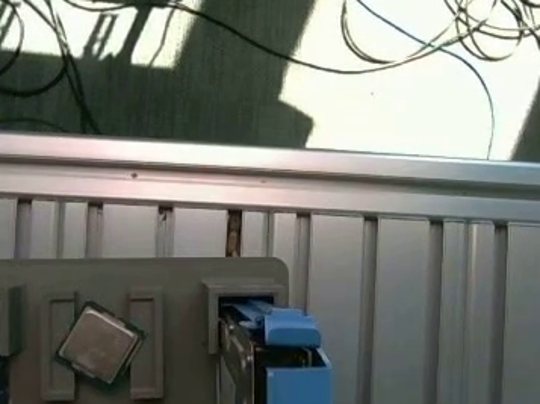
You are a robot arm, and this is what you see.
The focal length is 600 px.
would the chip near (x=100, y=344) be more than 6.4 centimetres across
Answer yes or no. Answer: No
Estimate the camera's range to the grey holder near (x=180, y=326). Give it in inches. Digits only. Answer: 13.1
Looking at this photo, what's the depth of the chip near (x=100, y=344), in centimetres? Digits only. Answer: 32.0
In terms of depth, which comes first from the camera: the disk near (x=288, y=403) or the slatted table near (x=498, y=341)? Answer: disk
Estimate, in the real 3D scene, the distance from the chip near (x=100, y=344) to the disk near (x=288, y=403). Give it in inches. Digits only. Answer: 6.3
